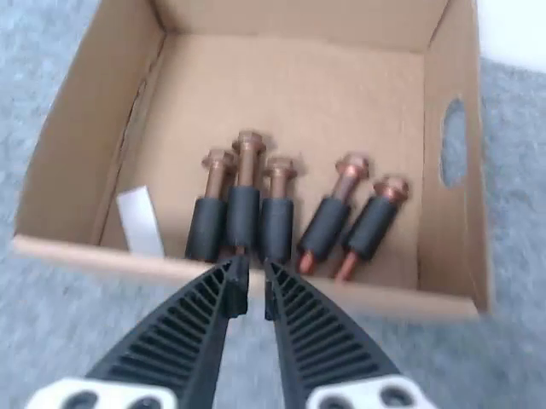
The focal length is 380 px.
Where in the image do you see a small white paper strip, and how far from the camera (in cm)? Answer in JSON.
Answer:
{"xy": [141, 222], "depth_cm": 22.5}

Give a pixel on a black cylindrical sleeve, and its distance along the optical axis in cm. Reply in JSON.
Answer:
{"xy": [242, 216], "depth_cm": 21.0}

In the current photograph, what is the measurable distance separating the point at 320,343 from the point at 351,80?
209 mm

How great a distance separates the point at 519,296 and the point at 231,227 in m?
0.16

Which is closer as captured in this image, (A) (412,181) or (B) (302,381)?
(B) (302,381)

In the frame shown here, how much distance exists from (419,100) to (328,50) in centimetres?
7.1

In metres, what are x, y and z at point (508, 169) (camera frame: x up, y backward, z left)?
(0.022, -0.238, -0.140)

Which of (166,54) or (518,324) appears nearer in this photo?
(518,324)

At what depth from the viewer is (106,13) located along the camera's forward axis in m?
0.21

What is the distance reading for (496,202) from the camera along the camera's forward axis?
0.754 ft

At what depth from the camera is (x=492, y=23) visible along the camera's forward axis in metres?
0.25

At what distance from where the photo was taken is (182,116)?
251mm

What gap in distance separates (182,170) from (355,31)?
14.4cm

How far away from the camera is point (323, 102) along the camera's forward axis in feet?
0.84

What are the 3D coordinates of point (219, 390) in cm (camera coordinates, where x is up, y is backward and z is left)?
(-9.5, -19.7, 3.1)

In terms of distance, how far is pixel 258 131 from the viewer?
0.25 meters

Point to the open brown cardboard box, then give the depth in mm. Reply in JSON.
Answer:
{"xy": [86, 144], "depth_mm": 202}

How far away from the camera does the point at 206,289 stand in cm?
11.2

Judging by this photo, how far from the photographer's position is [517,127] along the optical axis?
0.813ft
